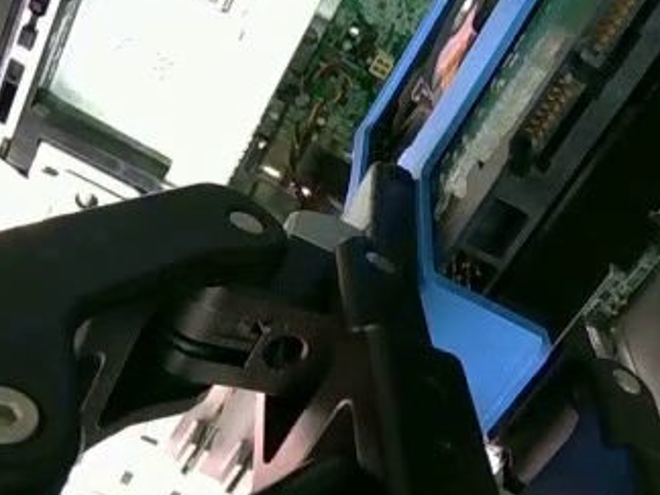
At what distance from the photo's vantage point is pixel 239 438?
0.592m

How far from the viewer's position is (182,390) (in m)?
0.106

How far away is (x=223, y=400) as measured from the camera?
576 millimetres

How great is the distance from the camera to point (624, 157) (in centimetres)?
12.3

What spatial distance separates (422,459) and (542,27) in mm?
84

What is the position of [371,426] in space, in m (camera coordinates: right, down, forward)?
(0.004, 0.019, 0.085)

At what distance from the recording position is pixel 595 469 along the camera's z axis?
0.349ft

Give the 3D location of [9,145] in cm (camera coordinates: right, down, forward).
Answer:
(-12.3, -3.9, 32.6)

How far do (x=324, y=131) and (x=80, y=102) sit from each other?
0.559 ft

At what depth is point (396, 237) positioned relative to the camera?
0.129m

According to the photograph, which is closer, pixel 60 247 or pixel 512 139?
pixel 60 247

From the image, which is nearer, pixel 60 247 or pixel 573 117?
pixel 60 247

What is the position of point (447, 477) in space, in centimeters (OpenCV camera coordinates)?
(1.2, 2.3, 7.9)

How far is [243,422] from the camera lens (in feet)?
1.918

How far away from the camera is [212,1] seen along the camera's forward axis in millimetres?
301

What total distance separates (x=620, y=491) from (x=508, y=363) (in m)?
0.035

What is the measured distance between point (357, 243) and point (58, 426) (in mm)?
58

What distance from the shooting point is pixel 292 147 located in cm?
46.3

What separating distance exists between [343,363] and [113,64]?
247 mm

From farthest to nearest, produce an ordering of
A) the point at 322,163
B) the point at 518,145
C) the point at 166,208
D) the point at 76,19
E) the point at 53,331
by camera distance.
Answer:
the point at 322,163
the point at 76,19
the point at 518,145
the point at 166,208
the point at 53,331

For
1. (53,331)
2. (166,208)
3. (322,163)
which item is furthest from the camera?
(322,163)

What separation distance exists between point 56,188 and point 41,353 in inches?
10.40
